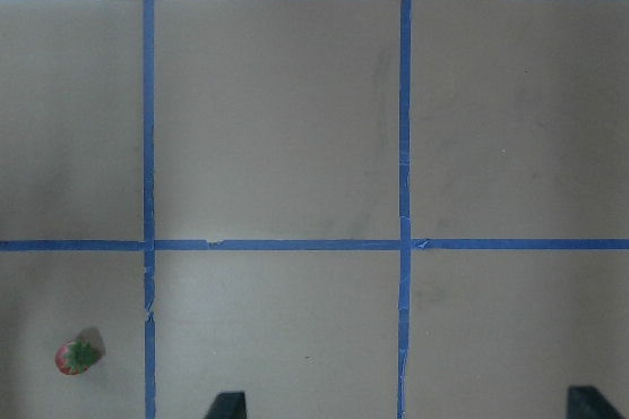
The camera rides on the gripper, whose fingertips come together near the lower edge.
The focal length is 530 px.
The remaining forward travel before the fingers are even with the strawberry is 31cm.
